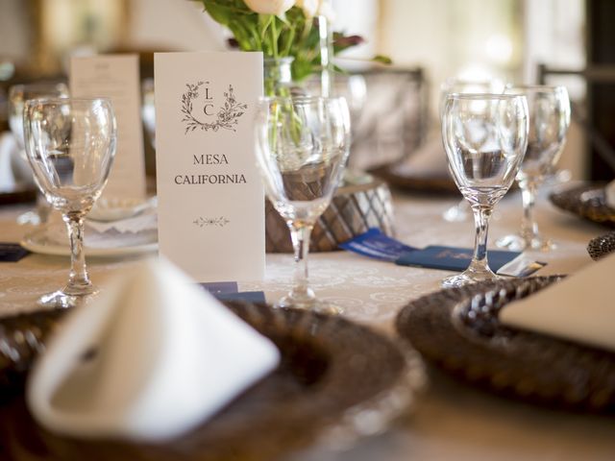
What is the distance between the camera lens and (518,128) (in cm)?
103

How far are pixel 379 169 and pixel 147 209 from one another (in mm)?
744

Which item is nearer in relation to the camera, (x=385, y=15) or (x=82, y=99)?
(x=82, y=99)

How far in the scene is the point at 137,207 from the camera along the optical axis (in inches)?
54.3

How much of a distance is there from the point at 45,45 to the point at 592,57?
5.51m

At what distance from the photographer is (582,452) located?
24.0 inches

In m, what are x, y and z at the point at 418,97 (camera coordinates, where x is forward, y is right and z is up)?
(3.54, 0.46, 0.55)

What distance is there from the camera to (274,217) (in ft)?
4.28

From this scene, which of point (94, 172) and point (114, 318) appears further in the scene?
point (94, 172)

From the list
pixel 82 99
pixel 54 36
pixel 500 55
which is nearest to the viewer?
pixel 82 99

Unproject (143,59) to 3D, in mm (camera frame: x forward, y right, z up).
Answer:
(6789, -1312, 1373)

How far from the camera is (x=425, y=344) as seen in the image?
701mm

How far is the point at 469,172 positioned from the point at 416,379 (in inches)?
19.6

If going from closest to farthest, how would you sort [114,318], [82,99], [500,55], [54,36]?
1. [114,318]
2. [82,99]
3. [500,55]
4. [54,36]

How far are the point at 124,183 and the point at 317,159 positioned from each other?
2.47 feet

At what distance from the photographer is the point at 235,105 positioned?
1.10 metres

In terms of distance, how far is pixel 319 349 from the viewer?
707 millimetres

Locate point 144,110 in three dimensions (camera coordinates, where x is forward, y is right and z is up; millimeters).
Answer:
(1891, -363, 267)

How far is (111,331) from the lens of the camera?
60 cm

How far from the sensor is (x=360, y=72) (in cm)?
359

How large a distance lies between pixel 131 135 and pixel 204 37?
8.02 metres

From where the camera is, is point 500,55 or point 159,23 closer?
point 500,55

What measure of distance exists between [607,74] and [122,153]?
3.97 ft
